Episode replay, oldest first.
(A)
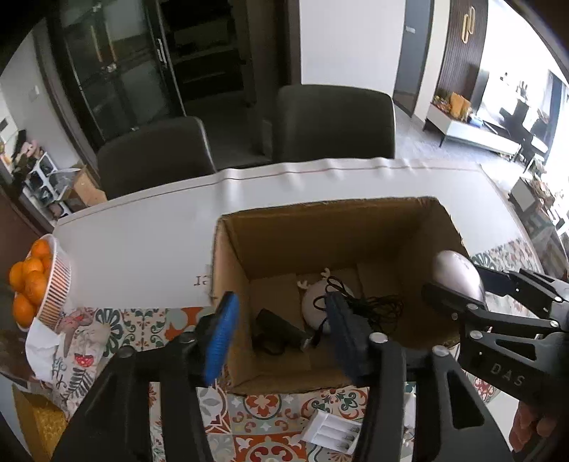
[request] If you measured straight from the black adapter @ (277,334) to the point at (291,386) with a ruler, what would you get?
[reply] Around 117 mm
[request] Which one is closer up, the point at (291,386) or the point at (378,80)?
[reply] The point at (291,386)
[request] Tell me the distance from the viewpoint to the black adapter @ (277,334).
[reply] Around 251 mm
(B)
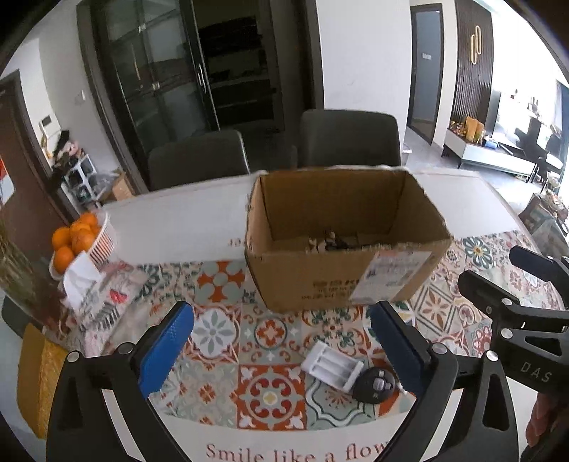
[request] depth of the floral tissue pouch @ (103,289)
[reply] Around 308 mm
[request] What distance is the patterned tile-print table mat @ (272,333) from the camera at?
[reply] Around 307 mm
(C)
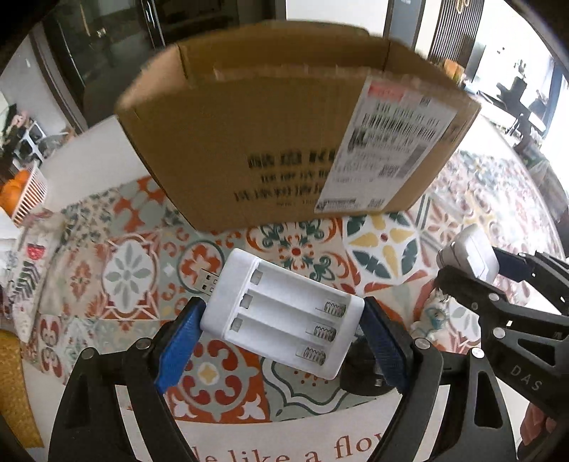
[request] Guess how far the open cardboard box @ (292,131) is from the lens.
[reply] Around 109 mm
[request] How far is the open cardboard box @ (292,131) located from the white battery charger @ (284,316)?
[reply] Around 99 mm
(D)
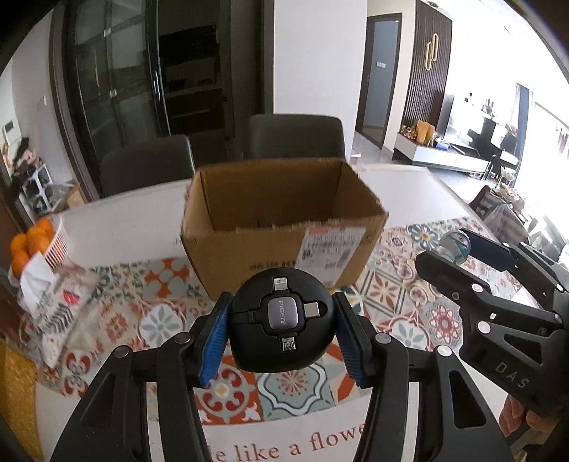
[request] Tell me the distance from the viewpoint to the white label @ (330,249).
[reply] Around 259 mm
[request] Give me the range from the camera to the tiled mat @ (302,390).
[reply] Around 234 mm
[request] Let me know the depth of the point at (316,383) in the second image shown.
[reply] Around 250 mm
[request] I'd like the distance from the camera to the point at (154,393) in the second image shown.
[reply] Around 242 mm
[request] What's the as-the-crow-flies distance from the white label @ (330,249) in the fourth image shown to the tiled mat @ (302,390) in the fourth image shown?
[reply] Around 188 mm
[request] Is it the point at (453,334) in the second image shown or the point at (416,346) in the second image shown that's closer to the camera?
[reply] The point at (416,346) in the second image shown
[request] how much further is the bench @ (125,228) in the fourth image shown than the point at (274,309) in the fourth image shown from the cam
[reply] Around 343 mm
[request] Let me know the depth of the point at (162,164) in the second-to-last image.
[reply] Around 116 mm
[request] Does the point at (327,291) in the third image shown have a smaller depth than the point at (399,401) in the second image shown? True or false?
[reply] True
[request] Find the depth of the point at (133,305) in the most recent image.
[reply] Around 306 mm
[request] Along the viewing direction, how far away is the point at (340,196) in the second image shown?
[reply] Around 331 mm
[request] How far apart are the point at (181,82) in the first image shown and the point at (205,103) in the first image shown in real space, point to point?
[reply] Around 487 mm
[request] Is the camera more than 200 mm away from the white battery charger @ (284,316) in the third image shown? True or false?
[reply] False
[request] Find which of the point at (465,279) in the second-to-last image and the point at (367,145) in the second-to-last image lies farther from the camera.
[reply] The point at (367,145) in the second-to-last image
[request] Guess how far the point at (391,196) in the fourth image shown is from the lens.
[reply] Around 542 mm
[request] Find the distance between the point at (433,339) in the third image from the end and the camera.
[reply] Around 257 mm
